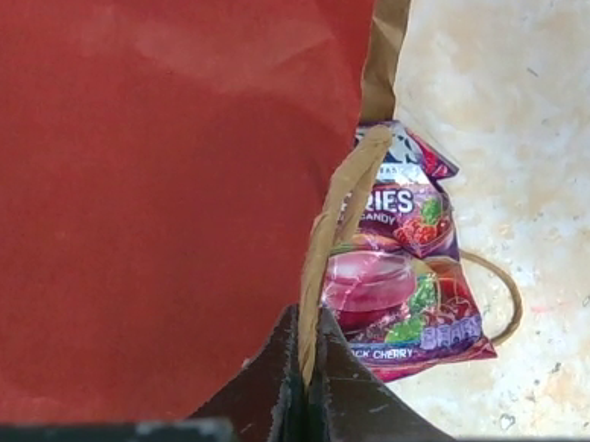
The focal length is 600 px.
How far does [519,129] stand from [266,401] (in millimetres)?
304

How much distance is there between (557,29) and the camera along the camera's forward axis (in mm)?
356

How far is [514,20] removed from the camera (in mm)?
355

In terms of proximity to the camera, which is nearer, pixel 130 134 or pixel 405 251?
pixel 130 134

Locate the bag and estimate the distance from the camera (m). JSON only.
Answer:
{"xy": [40, 111], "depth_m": 0.200}

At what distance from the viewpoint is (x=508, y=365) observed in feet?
1.107

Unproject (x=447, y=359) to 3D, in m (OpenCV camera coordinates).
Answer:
(0.079, 0.071, 0.302)

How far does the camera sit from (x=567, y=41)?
35.6 centimetres

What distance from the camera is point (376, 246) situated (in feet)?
0.979

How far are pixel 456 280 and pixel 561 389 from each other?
0.106 meters

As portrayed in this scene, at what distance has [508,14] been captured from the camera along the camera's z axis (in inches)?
13.98

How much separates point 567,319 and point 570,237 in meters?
0.048

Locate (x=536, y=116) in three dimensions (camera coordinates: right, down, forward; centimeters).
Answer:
(14.3, -6.2, 35.1)

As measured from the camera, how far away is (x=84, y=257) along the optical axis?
0.199 meters

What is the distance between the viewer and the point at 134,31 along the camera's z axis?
0.669ft

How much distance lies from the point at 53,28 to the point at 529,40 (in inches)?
10.68

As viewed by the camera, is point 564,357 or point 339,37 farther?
point 564,357

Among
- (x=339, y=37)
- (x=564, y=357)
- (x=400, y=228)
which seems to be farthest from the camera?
(x=564, y=357)
